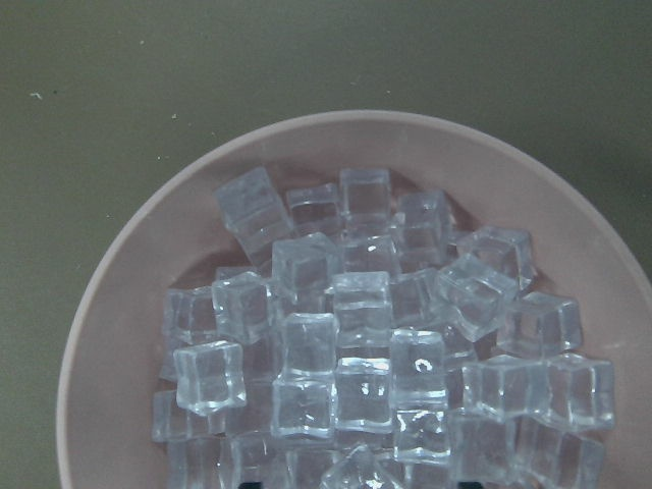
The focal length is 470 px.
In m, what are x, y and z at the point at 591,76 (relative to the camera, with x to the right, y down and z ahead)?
(0.140, -0.090, 0.250)

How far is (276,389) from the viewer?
190 mm

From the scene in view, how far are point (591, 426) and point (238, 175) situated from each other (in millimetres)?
159

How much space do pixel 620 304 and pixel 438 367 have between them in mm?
67

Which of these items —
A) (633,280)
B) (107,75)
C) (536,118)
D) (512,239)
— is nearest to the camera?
(633,280)

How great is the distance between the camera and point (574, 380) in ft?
0.570

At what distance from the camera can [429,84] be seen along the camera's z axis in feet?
0.845

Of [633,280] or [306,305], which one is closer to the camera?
[633,280]

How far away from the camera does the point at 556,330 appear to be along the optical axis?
0.180 m

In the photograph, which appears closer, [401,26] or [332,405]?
[332,405]

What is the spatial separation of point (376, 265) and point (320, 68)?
0.130m

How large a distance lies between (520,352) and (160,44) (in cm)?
24.8

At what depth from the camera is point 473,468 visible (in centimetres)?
18.0

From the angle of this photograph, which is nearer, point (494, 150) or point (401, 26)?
point (494, 150)

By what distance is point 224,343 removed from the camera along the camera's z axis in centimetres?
18.8

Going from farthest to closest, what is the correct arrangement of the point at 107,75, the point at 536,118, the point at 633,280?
the point at 107,75 > the point at 536,118 > the point at 633,280

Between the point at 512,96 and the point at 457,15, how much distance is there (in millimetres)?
54

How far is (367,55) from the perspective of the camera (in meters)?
0.262

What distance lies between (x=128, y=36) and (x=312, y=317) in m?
0.204

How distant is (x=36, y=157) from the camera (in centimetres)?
27.1

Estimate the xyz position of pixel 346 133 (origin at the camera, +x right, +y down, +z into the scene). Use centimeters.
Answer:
(0.7, -4.2, 17.4)

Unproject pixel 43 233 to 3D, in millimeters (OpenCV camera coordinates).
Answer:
(-159, -8, 266)

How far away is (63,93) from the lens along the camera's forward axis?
0.898ft
